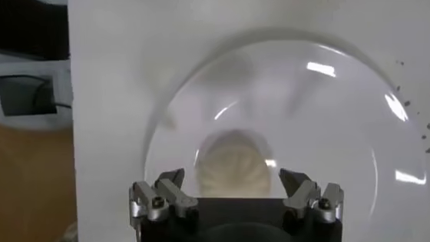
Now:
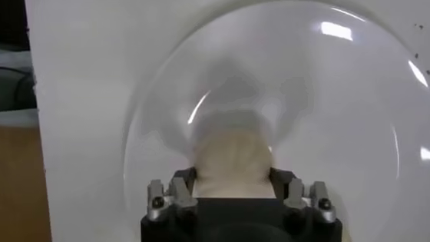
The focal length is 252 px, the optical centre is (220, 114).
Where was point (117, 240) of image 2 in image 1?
[131, 237]
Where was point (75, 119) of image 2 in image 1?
[102, 131]
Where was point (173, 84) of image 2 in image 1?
[186, 106]
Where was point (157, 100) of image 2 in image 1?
[172, 118]
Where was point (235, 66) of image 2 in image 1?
[239, 92]
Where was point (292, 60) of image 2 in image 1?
[287, 89]
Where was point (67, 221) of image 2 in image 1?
[90, 218]
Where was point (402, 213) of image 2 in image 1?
[381, 226]
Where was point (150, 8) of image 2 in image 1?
[169, 41]
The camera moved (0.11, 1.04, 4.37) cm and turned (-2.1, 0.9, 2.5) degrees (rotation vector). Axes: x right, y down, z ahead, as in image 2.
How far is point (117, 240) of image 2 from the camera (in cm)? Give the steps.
Match in image 1: (131, 237)
Lens distortion: small
Corrected for the turn = (131, 237) rotated by (2.1, -0.9, -2.5) degrees = (133, 230)
Parallax in x = 133 - 117 = 16 px
Pixels from centre = 133 - 220 = -87 px
Depth = (focal length * move right - pixels from centre * move ahead) / parallax = (252 * 0.11 - (-87) * 4.37) / 16 = (27.72 - (-380.19)) / 16 = 407.91 / 16 = 25.5 cm
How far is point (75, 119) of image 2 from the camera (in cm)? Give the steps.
Match in image 1: (102, 131)
Lens distortion: small
Corrected for the turn = (102, 131) rotated by (2.1, -0.9, -2.5) degrees = (98, 127)
Parallax in x = 98 - 75 = 23 px
Pixels from centre = 98 - 220 = -122 px
Depth = (focal length * move right - pixels from centre * move ahead) / parallax = (252 * 0.11 - (-122) * 4.37) / 23 = (27.72 - (-533.14)) / 23 = 560.86 / 23 = 24.4 cm
